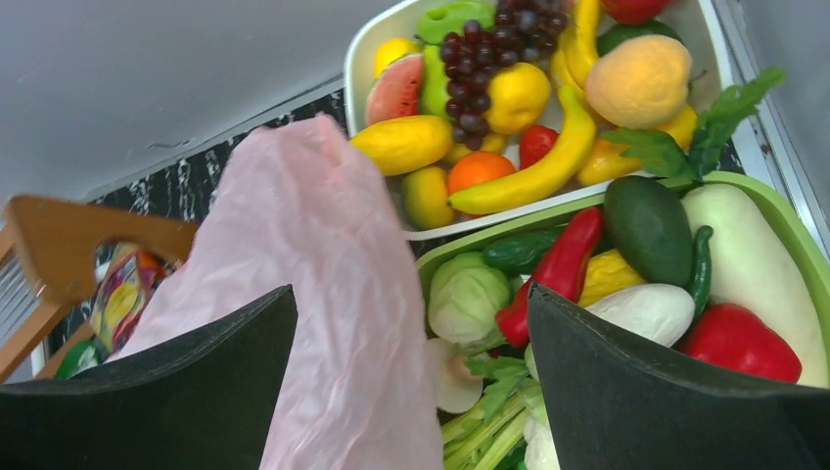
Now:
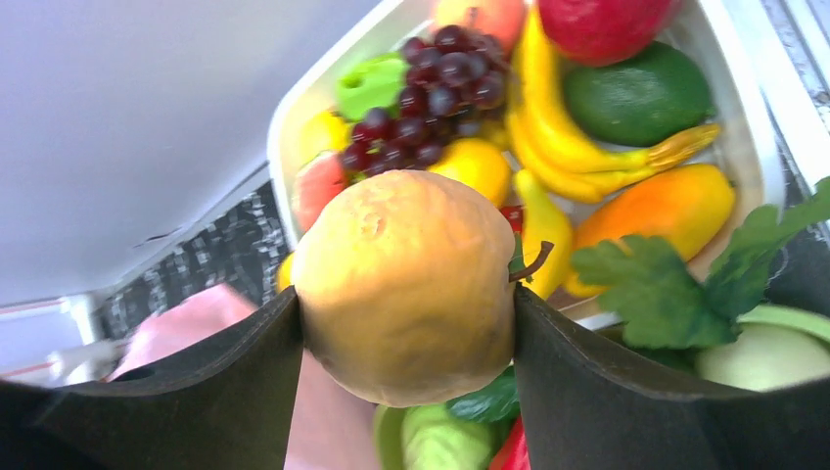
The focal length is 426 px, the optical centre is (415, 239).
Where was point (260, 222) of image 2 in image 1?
hidden
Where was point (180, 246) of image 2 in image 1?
[184, 159]
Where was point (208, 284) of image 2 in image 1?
[214, 192]
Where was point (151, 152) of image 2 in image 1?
[231, 38]
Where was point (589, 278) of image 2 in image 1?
[618, 141]
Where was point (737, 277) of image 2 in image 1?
[705, 146]
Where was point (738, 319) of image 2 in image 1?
[702, 178]
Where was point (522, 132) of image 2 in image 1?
[564, 64]
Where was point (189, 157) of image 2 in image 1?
[255, 57]
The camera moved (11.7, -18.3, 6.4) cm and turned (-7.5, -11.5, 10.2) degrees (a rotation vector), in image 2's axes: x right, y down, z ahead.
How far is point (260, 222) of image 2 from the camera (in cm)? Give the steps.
Same point in image 1: hidden, so can't triangulate
Depth by eye ≈ 56.3 cm
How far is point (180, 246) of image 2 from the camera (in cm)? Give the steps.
Same point in image 1: (184, 159)
Lens distortion: small
With the camera's turn undone = (184, 159) rotated by (7.5, 11.5, -10.2) degrees = (266, 142)
Shift in y = 142 − 246 = -104 px
Pixels from centre = 142 − 239 = -97 px
Depth = (focal length × move down − pixels from centre × move ahead) ÷ shift = (426 × (-18.3) − (-97) × 6.4) ÷ (-104) = (-7795.8 − (-620.8)) ÷ (-104) = -7175 ÷ (-104) = 69.0 cm
